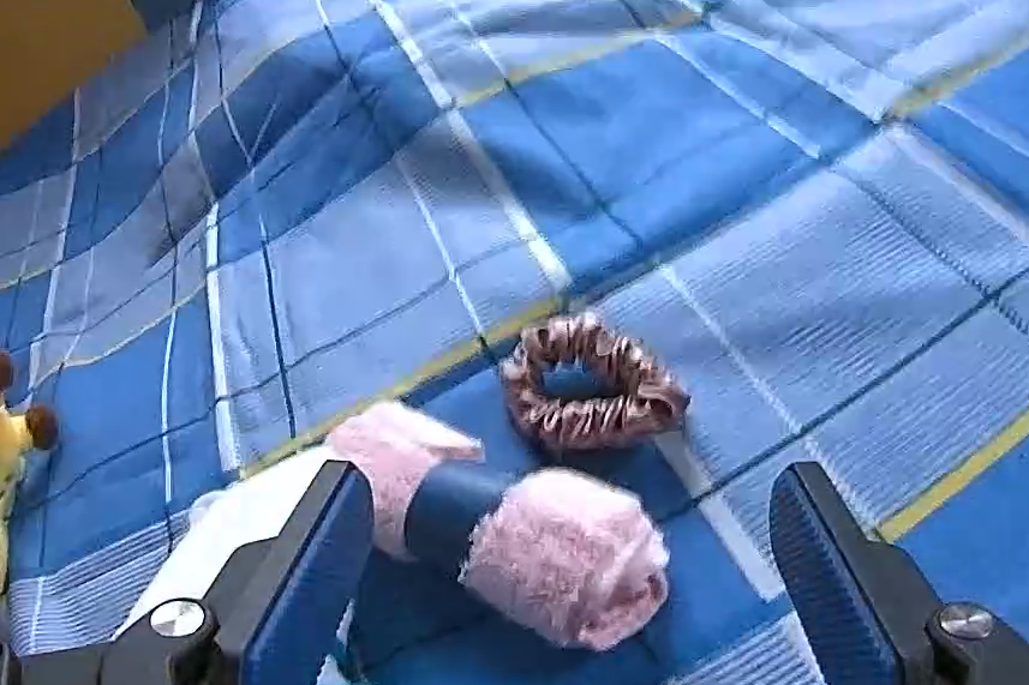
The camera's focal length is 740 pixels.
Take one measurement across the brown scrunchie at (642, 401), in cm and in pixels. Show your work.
Actual span: about 4.8 cm
Opposite edges: (555, 450), (626, 336)
Span in the image = sqrt((626 - 555)^2 + (450 - 336)^2) = 134 px
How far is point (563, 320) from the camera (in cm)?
27.4
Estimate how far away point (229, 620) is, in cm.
7.3
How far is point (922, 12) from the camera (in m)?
0.378
